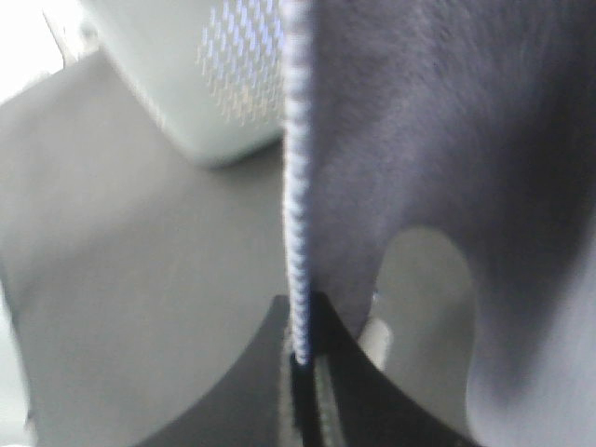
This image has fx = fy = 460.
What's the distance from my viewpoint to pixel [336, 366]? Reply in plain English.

Looking through the camera, pixel [336, 366] is about 82 millimetres away.

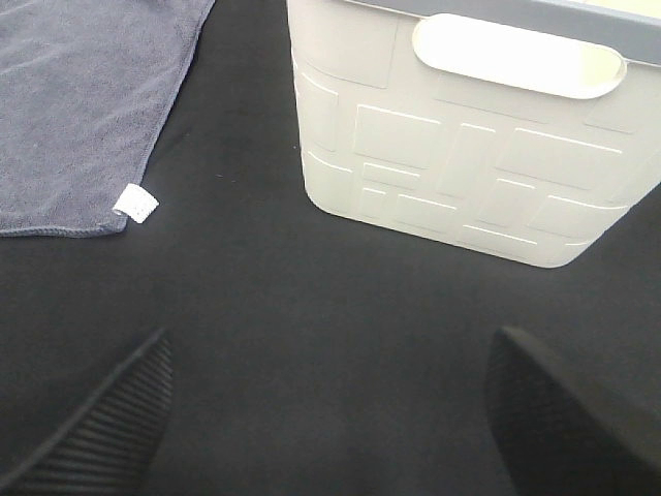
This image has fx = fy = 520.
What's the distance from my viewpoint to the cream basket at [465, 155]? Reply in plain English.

Looking through the camera, the cream basket at [465, 155] is about 293 millimetres away.

